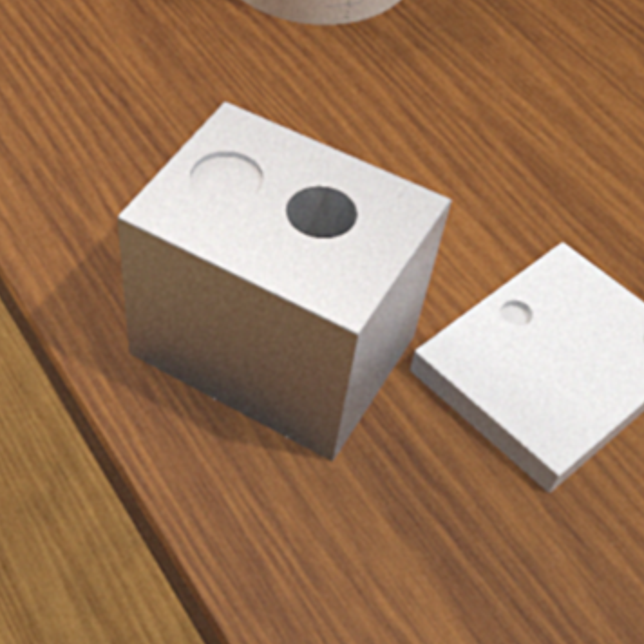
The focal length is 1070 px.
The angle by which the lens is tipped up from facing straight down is 38°.
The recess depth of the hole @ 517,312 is 0.4 centimetres.
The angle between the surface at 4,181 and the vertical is 90°.
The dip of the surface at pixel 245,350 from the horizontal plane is 90°.
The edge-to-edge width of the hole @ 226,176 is 2.6 centimetres.
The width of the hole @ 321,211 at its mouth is 2.5 centimetres.
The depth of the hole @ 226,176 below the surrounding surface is 0.3 centimetres.
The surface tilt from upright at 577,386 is 90°.
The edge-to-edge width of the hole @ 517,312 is 1.3 centimetres.
